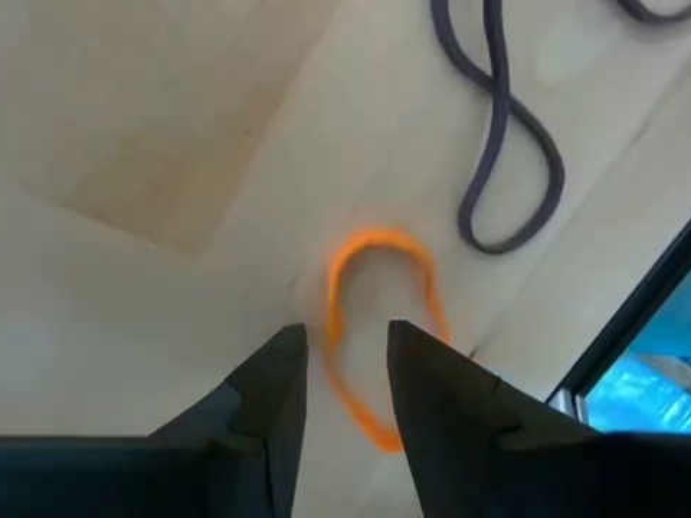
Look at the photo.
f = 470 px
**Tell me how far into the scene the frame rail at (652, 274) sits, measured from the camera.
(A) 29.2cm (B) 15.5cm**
B

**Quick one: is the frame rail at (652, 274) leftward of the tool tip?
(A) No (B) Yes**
A

